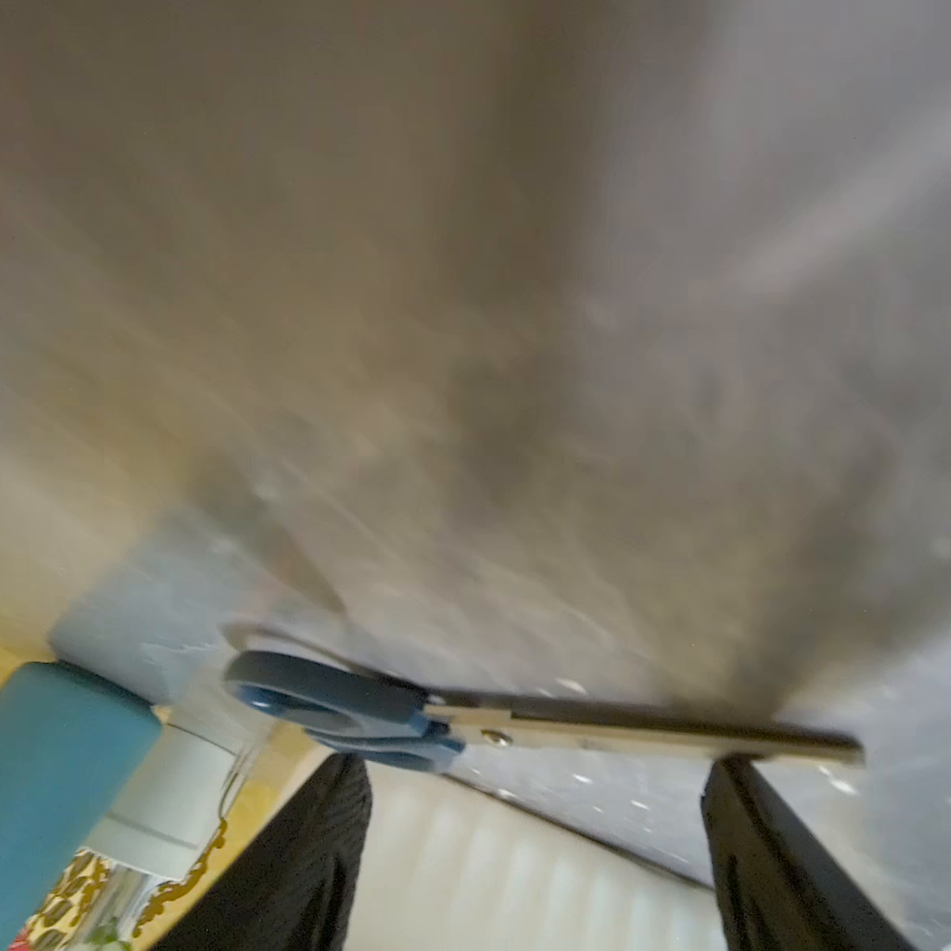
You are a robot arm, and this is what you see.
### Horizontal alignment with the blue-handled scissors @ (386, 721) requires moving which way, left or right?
Left.

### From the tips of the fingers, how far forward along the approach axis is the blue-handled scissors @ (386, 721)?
~1.4 inches.

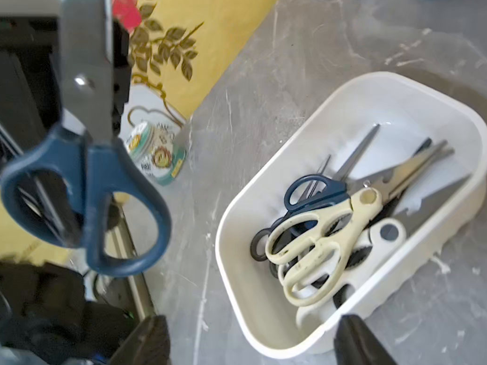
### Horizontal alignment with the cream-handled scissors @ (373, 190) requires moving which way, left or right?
Right.

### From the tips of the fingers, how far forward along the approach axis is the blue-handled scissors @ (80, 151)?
~1.0 inches.

